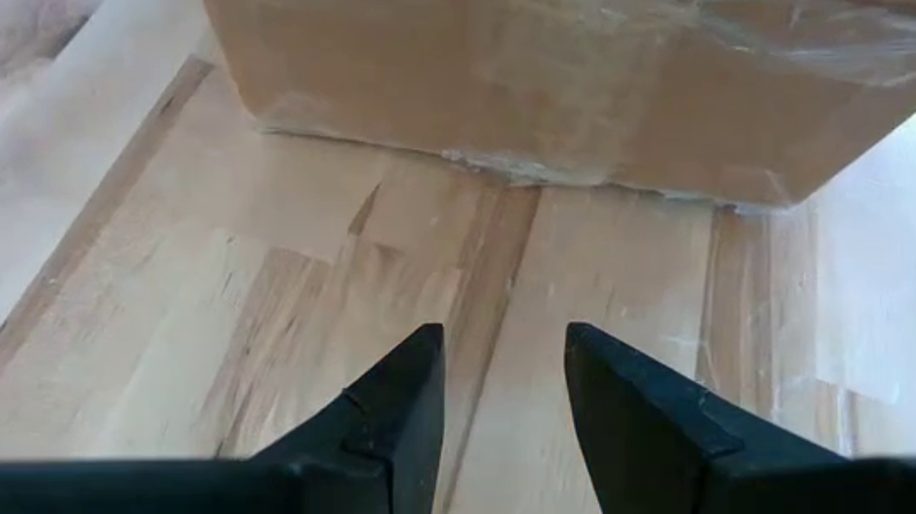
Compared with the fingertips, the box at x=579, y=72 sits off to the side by 2.3 cm to the right.
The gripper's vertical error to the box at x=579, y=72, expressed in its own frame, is 5.1 cm up.
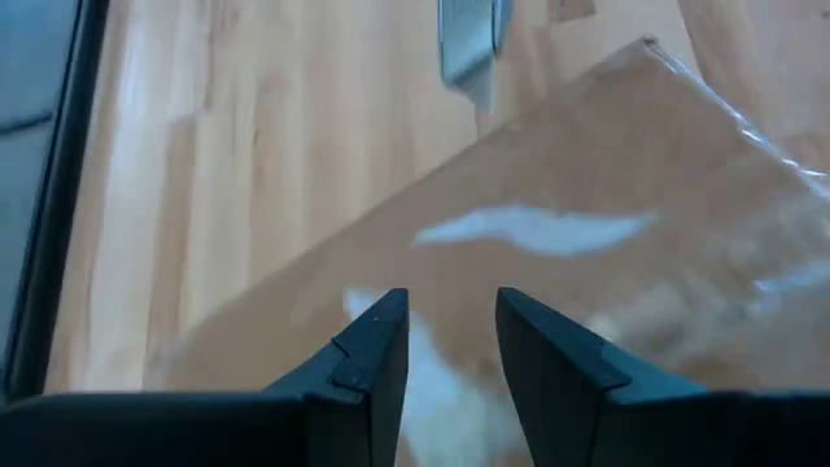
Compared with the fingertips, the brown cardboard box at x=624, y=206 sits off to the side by 10.6 cm to the right.
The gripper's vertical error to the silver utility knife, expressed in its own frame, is 8.5 cm up.
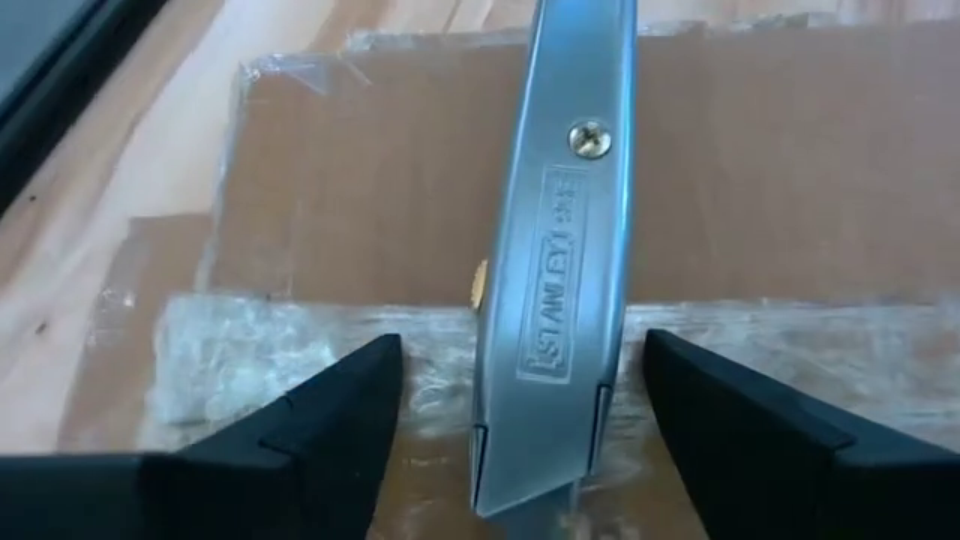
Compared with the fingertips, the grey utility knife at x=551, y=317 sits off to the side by 0.3 cm to the right.
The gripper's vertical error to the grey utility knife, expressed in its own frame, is 1.4 cm up.
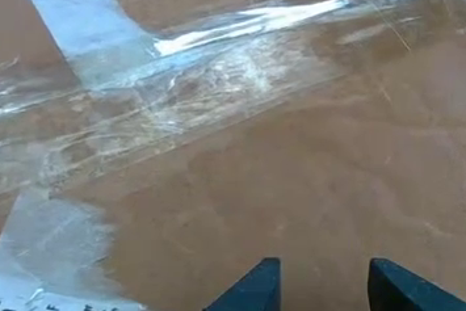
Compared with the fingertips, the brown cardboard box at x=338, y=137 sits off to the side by 1.8 cm to the right.
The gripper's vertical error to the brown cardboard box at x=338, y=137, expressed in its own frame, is 0.7 cm up.
